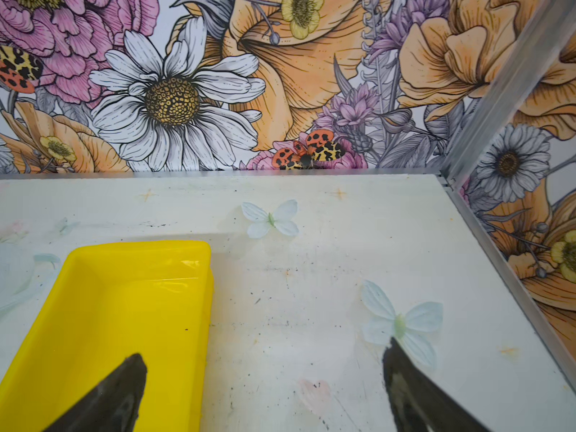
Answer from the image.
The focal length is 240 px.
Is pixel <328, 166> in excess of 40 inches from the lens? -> No.
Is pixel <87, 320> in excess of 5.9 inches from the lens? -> Yes.
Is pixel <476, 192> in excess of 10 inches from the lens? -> Yes.
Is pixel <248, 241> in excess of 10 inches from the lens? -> Yes.
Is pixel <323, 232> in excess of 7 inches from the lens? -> Yes.
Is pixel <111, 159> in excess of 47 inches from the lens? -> No.
